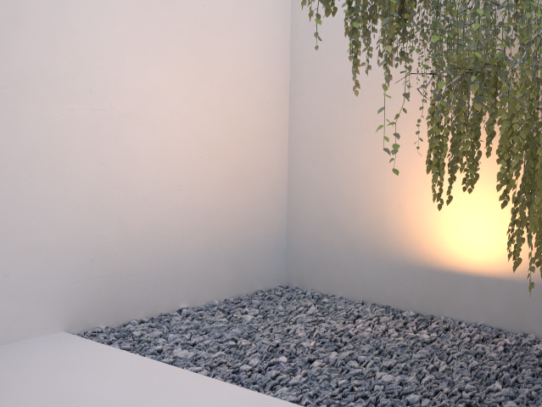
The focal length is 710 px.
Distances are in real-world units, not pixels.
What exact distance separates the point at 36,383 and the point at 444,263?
2065mm

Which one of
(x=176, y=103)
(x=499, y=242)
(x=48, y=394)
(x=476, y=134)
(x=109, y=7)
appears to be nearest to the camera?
(x=476, y=134)

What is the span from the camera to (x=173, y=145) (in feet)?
14.6

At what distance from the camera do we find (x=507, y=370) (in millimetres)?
3232

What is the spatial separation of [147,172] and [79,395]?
148 centimetres

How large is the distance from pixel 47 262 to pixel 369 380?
177 centimetres

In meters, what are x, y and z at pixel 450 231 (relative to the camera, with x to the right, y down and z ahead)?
(1.02, 0.16, 4.07)

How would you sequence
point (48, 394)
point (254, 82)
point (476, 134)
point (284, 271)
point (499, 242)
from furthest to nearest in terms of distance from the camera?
1. point (284, 271)
2. point (254, 82)
3. point (499, 242)
4. point (48, 394)
5. point (476, 134)

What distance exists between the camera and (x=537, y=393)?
291 centimetres

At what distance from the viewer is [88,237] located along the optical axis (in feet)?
13.7

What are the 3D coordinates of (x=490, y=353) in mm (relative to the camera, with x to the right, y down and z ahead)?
(1092, 764, 3478)

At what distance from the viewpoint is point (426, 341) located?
3.69 metres

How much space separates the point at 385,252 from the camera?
175 inches

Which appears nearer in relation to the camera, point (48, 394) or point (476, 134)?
point (476, 134)

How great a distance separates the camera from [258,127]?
15.9 feet

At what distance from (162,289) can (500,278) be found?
1.94 m

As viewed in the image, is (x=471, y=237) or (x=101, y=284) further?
(x=101, y=284)

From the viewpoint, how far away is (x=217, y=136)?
4.64 metres

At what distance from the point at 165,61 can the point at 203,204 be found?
33.7 inches

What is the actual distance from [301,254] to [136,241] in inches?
43.7

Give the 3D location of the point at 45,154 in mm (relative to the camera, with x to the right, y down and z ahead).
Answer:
(-1035, -238, 3998)

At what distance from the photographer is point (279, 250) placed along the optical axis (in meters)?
5.06

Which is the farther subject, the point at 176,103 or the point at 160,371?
the point at 176,103
